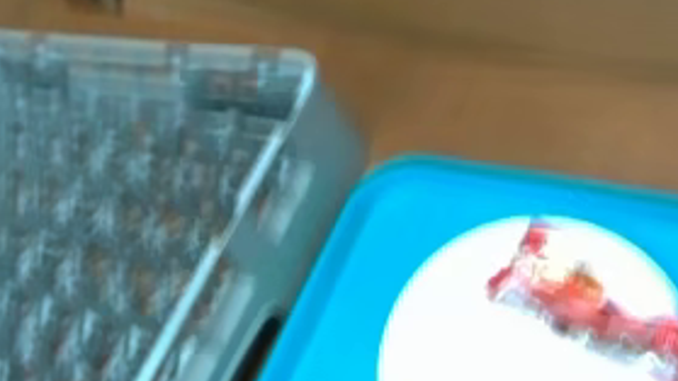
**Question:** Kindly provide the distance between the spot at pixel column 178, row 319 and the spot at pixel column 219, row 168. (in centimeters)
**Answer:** About 20.3 cm

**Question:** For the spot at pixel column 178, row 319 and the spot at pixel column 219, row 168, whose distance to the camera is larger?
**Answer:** The spot at pixel column 219, row 168

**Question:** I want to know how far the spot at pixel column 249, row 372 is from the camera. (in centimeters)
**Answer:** About 56.6 cm

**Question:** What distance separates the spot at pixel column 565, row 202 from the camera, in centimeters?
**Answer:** About 55.9 cm

